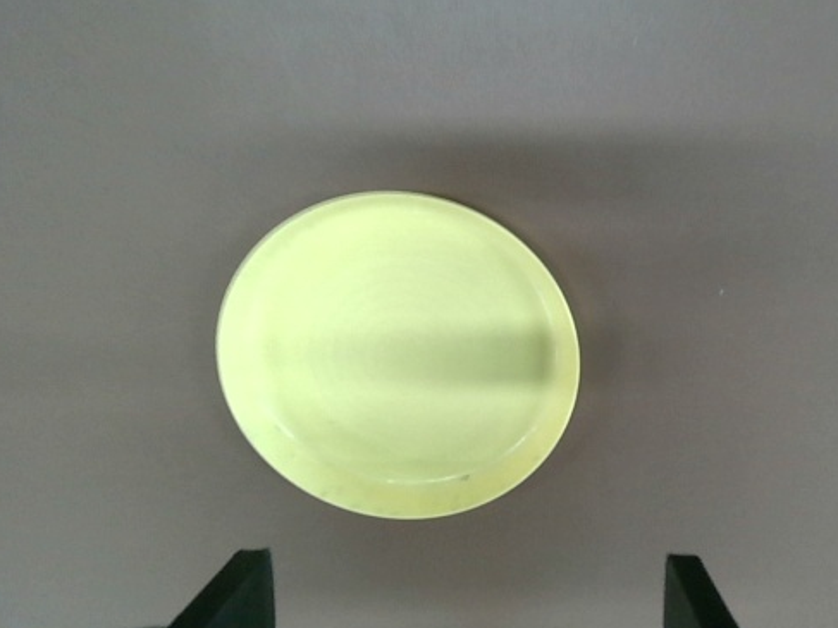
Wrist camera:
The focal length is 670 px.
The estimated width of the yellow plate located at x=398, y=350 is 18.4 cm.
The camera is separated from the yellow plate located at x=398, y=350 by 35.0 cm.
